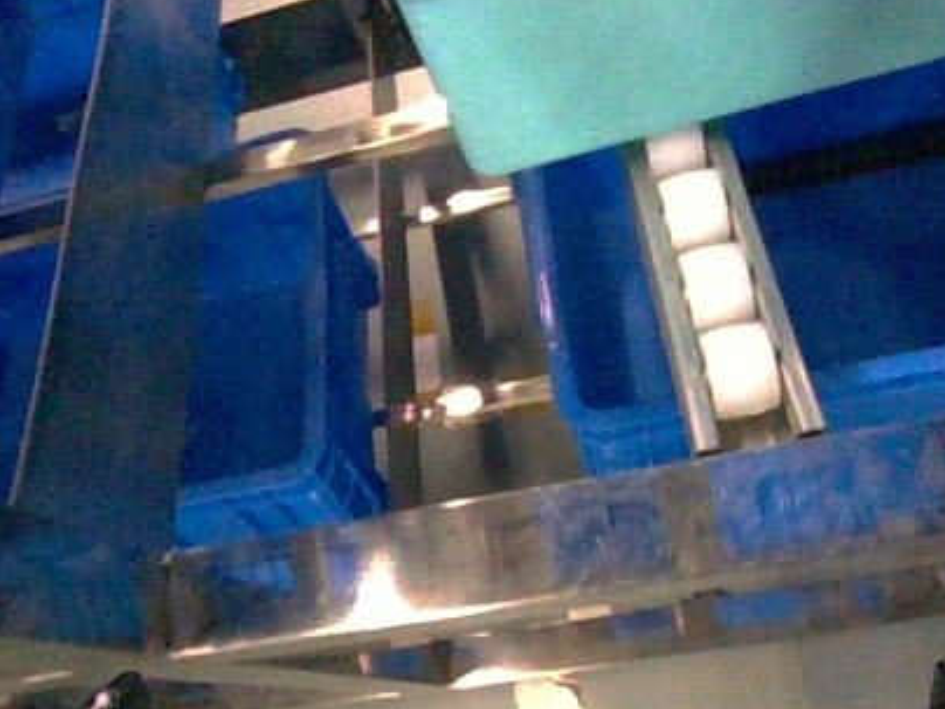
Q: The gripper should point straight at the bin located at <749, 12>. How far must it move in each in-plane direction?
A: Translate 0.082 metres right and 0.049 metres up.
Q: What is the forward (approach-axis) distance from the jaw tips to the bin located at <749, 12>?
A: Roughly 0.250 metres.
